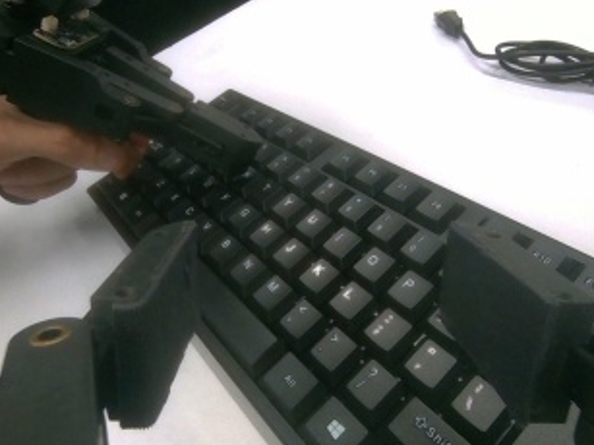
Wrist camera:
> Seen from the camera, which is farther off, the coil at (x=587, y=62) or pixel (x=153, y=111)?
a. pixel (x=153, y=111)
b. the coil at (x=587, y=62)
b
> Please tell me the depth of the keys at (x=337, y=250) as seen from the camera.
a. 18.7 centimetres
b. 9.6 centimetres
a
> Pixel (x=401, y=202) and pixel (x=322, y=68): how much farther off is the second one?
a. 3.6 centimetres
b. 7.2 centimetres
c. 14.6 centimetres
c
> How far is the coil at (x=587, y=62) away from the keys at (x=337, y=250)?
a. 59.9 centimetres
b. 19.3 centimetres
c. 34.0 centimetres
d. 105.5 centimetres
b
